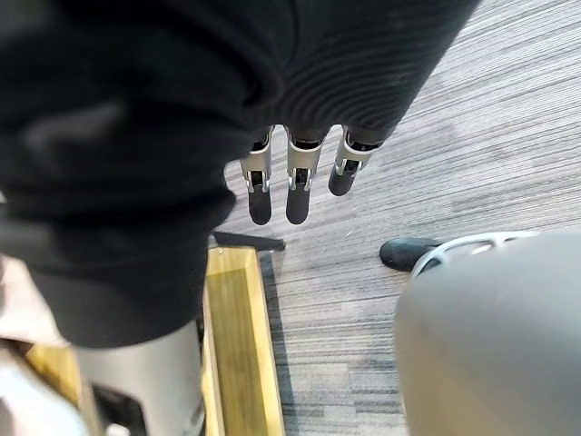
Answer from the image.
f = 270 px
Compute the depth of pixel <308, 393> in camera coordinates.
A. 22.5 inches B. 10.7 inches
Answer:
A.
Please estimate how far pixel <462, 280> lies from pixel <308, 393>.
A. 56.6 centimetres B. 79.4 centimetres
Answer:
A.
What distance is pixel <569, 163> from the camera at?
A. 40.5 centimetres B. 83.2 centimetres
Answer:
A.
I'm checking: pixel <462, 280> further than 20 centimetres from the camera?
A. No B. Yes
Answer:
A.
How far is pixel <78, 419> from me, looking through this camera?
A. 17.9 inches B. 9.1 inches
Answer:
B.
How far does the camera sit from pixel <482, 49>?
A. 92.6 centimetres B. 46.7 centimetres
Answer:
B.
